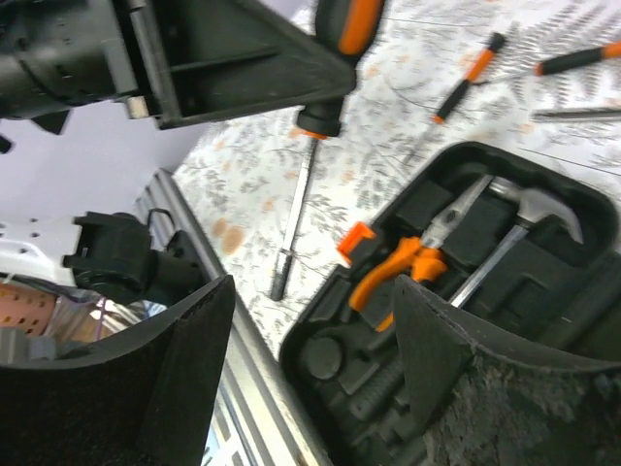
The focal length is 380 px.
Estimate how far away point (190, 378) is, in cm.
9.7
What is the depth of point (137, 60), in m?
0.169
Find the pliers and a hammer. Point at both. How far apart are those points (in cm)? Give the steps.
Pliers: at (419, 254), depth ≈ 29.3 cm
Hammer: at (538, 204), depth ≈ 25.5 cm
Difference in the image plane ≈ 7.9 cm
Depth difference = 29.3 − 25.5 = 3.8 cm
Total distance = √(difference in the image plane² + depth difference²) = √(7.9² + 3.8²) = 8.8 cm
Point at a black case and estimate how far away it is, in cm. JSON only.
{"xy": [553, 291], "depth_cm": 22.7}
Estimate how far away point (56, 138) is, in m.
0.600
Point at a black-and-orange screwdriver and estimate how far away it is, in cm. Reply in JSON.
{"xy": [578, 58], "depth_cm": 29.1}
